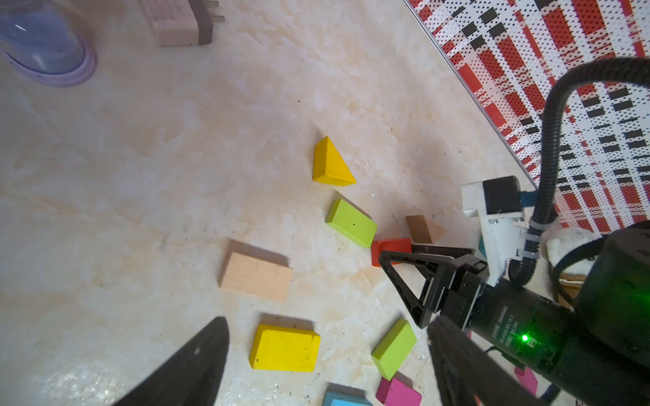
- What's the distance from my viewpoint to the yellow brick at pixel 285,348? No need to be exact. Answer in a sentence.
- In this image, the depth of the yellow brick at pixel 285,348 is roughly 207 millimeters.
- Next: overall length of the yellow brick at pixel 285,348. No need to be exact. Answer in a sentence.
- Judging from the image, the yellow brick at pixel 285,348 is about 63 millimeters long.
